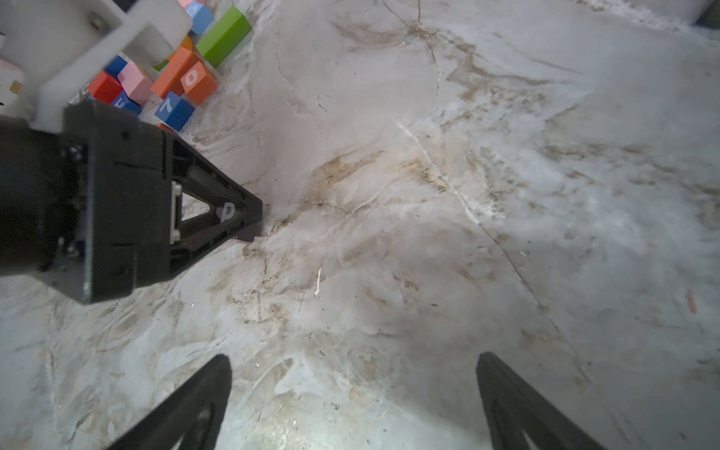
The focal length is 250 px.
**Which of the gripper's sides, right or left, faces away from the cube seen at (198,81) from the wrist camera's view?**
right

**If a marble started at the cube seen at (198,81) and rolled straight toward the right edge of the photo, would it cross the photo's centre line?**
yes

